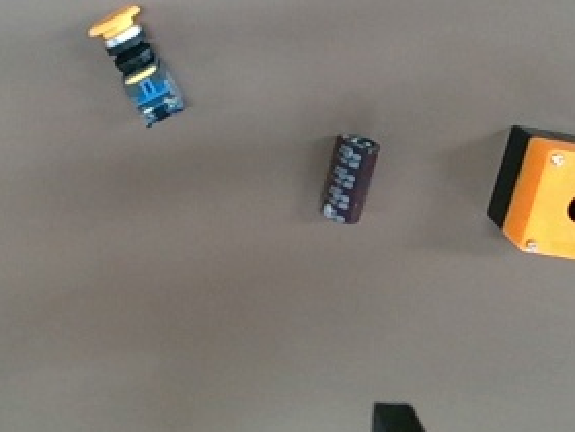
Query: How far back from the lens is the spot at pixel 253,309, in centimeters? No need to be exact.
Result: Estimated at 65 centimeters.
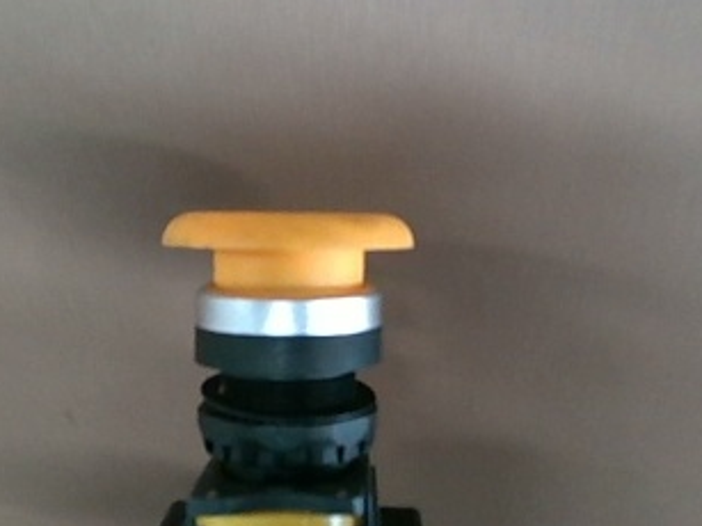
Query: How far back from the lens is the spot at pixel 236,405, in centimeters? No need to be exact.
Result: Estimated at 13 centimeters.
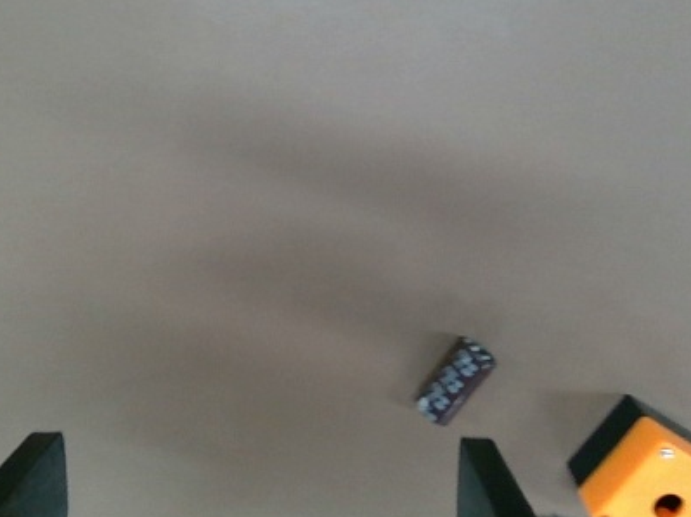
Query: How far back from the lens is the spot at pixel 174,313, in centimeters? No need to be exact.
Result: Estimated at 50 centimeters.
